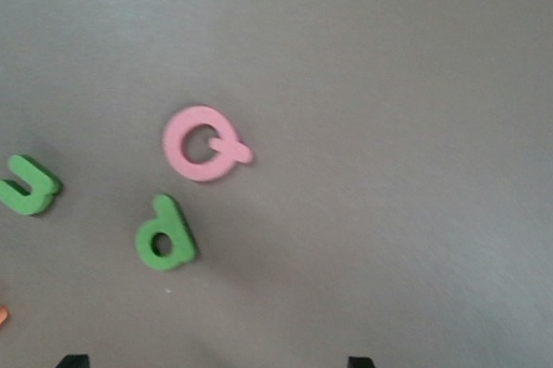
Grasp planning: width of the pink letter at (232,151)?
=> Roughly 31 millimeters.
